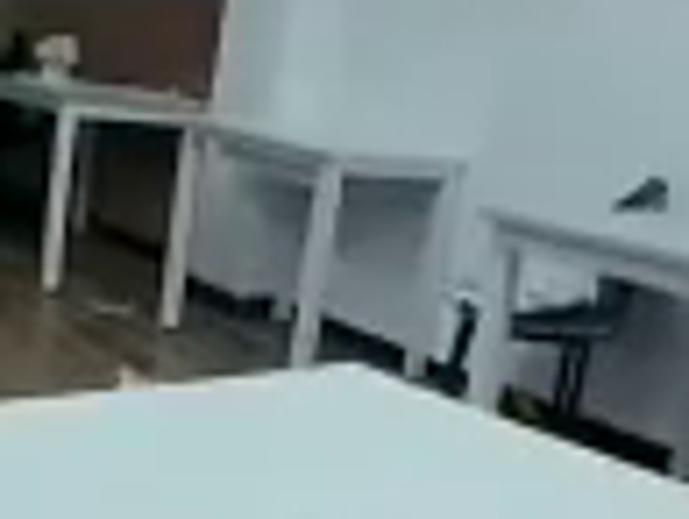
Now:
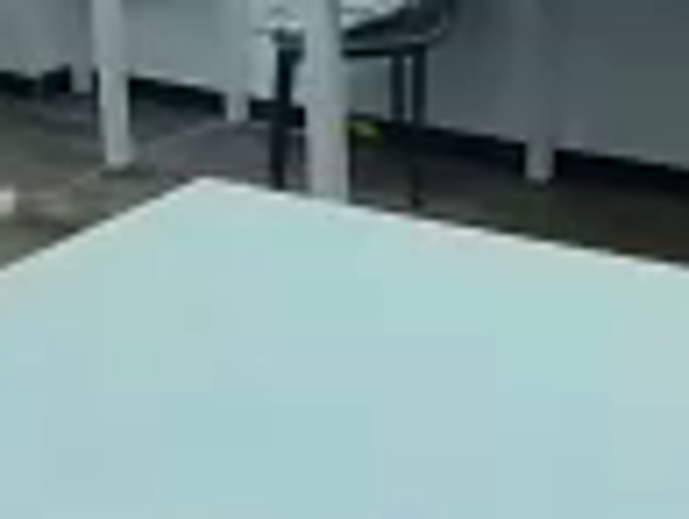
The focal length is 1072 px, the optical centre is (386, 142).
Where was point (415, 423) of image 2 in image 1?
[424, 492]
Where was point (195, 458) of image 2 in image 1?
[307, 479]
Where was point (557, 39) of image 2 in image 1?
out of view
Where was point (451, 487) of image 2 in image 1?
[429, 517]
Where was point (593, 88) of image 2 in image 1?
out of view
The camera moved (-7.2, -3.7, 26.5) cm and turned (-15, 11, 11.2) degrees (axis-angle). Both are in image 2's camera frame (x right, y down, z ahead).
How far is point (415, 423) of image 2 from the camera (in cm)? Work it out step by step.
In image 1: (424, 492)
Lens distortion: too large to triangulate
Depth ≈ 28.3 cm
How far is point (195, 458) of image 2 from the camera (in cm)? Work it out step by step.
In image 1: (307, 479)
Lens distortion: too large to triangulate
Depth ≈ 26.9 cm
